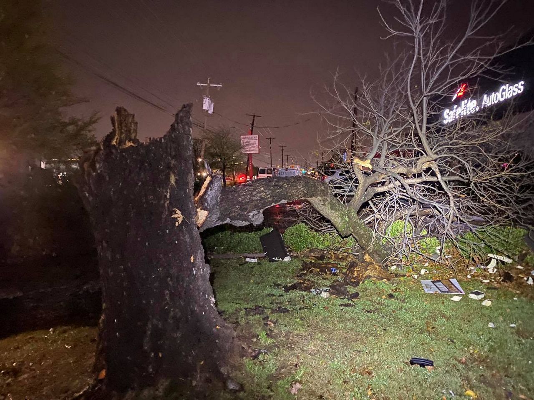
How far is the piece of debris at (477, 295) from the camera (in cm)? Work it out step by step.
Opposite edges: (469, 293), (484, 296)
Actual size ≈ 25.4 cm
Size in pixels = √((484 − 469)² + (296 − 293)²) = 15 px
Focal length ≈ 310 px
Distance from the camera = focal length × actual size ÷ size in pixels = 310 × 25.4 ÷ 15 = 524.9 cm
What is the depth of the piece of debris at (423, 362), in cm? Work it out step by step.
Opposite edges: (409, 360), (433, 364)
Actual size ≈ 26.7 cm
Size in pixels = √((433 − 409)² + (364 − 360)²) = 24 px
Distance from the camera = focal length × actual size ÷ size in pixels = 310 × 26.7 ÷ 24 = 344.9 cm
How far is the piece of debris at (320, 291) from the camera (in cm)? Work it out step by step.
Opposite edges: (310, 291), (329, 290)
Actual size ≈ 35.9 cm
Size in pixels = √((329 − 310)² + (291 − 290)²) = 19 px
Distance from the camera = focal length × actual size ÷ size in pixels = 310 × 35.9 ÷ 19 = 585.7 cm
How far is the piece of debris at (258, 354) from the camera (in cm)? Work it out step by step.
Opposite edges: (251, 358), (266, 350)
Actual size ≈ 20.3 cm
Size in pixels = √((266 − 251)² + (358 − 350)²) = 17 px
Distance from the camera = focal length × actual size ÷ size in pixels = 310 × 20.3 ÷ 17 = 370.2 cm
